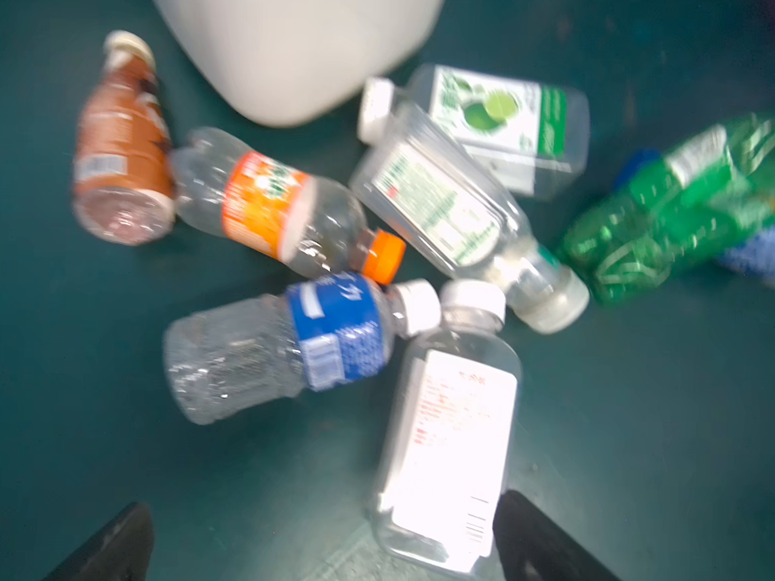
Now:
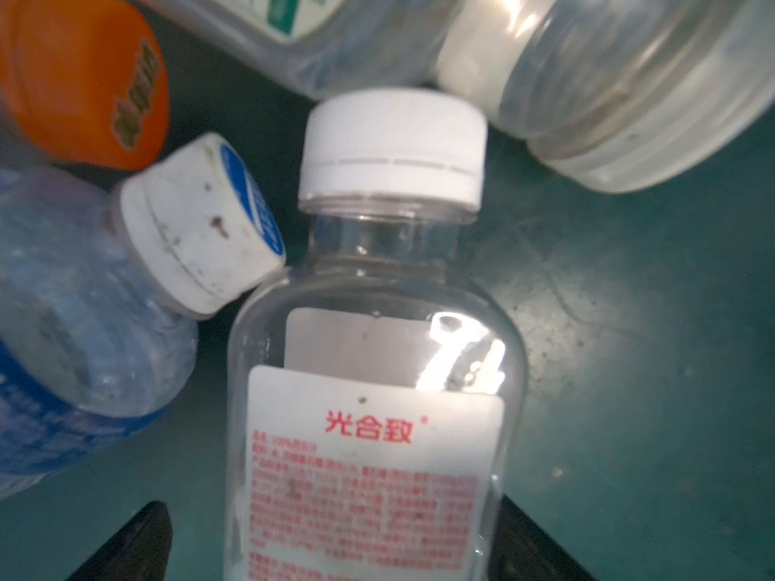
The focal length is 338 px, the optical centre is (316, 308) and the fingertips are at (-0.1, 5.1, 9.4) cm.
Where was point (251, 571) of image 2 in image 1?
[415, 438]
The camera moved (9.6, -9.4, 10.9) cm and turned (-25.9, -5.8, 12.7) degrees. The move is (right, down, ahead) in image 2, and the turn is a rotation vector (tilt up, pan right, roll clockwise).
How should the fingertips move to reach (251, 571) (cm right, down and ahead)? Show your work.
In image 1: (415, 438)
Lens distortion: small
With the camera's turn undone = (415, 438) rotated by (25.9, 5.8, -12.7) degrees = (457, 254)
Shift in y = 254 - 571 = -317 px
Pixels from centre = 254 - 308 = -54 px
Depth = (focal length * move down - pixels from centre * move ahead) / shift = (338 * (-9.4) - (-54) * 10.9) / (-317) = (-3177.2 - (-588.6)) / (-317) = -2588.6 / (-317) = 8.2 cm
Right of the camera ~ -1.6 cm
Down from the camera ~ 5.9 cm
Offset = (right, down, depth) - fingertips = (-1.6, 5.9, 8.2) - (-0.1, 5.1, 9.4) = (-1.5, 0.8, -1.2) cm
Would the fingertips close on that exact spot? yes
